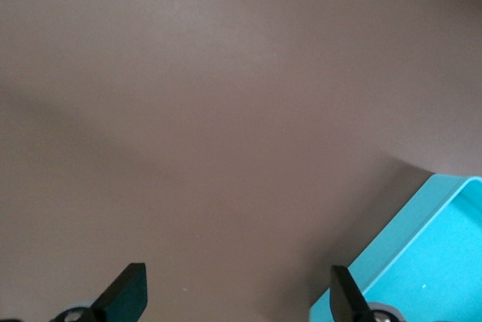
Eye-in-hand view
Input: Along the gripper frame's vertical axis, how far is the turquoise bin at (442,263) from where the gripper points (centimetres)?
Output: Down 13.6 centimetres.
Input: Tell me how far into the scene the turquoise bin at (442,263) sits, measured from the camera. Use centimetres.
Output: 47.6 centimetres.
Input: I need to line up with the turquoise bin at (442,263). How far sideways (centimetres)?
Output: Right 29.0 centimetres.
